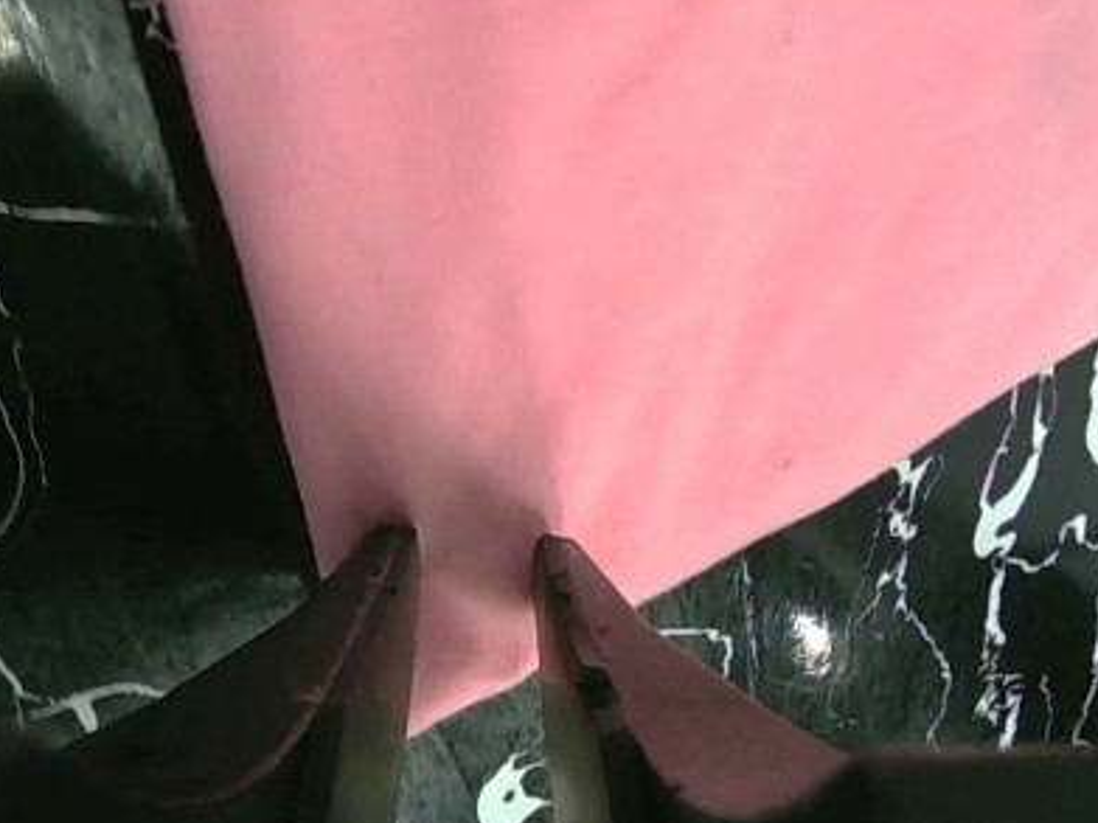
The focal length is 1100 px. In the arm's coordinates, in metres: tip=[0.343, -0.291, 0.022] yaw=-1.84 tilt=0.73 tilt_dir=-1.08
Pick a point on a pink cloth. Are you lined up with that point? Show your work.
Pink cloth: pixel (697, 108)
Spot straight below the gripper: (456, 558)
Gap right in the picture ~ 0.037 m
Gap up in the picture ~ 0.059 m
Picture right, in the arm's axes = (cos(yaw), sin(yaw)) = (cos(-1.84), sin(-1.84)) = (-0.266, -0.964)
Picture up, in the arm's axes = (-sin(yaw), cos(yaw)) = (0.964, -0.266)
Move = gap right * picture right + gap up * picture up = 0.037 * (-0.266, -0.964) + 0.059 * (0.964, -0.266) = (0.047, -0.051) m
New position = tip + move = (0.343, -0.291) + (0.047, -0.051) = (0.390, -0.342) m
Distance to move = sqrt(0.047**2 + (-0.051)**2) = 0.069 m
Lined up (within 0.02 m)? 0.069 >= 0.02, so no
